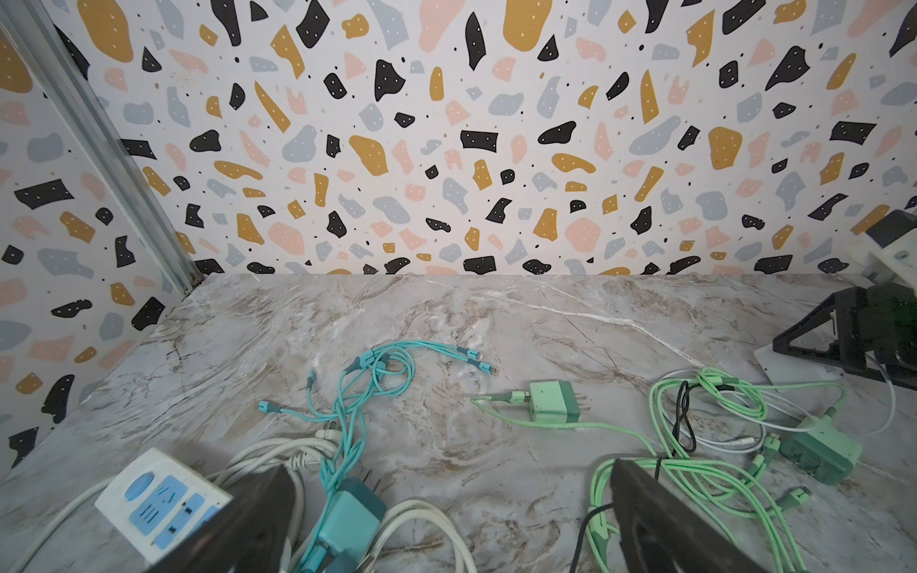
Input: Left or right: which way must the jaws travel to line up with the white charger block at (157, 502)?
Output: Left.
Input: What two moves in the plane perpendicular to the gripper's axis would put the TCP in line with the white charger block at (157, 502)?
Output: Left: 23.5 centimetres and down: 16.2 centimetres.
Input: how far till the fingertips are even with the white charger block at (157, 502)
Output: Roughly 9.6 centimetres.
